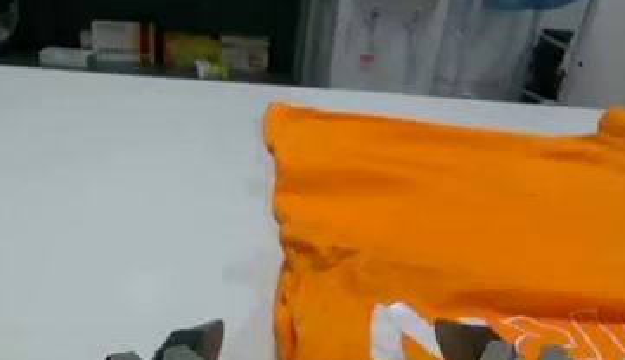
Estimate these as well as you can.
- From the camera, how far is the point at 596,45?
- 203.2 cm
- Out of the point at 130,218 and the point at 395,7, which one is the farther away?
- The point at 395,7
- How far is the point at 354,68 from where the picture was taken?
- 156.7 cm
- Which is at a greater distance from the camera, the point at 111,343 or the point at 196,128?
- The point at 196,128
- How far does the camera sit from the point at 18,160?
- 37.4 cm
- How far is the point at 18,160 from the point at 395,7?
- 127.5 cm
